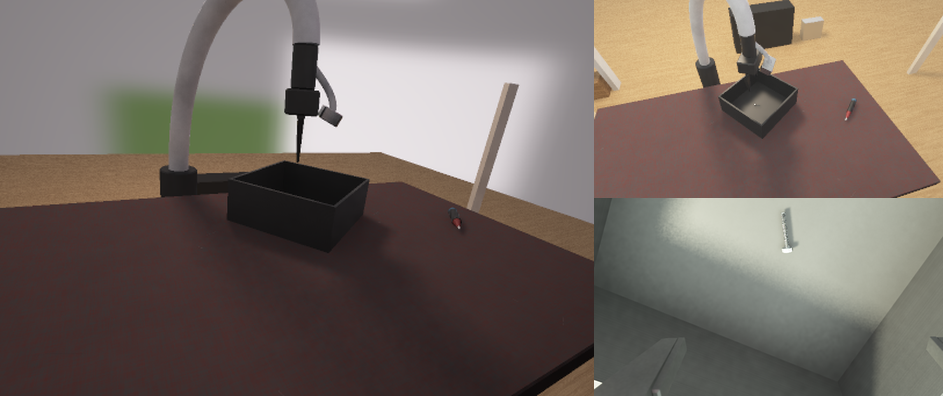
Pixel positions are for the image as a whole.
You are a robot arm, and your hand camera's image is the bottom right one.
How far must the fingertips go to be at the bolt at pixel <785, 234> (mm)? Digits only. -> 112
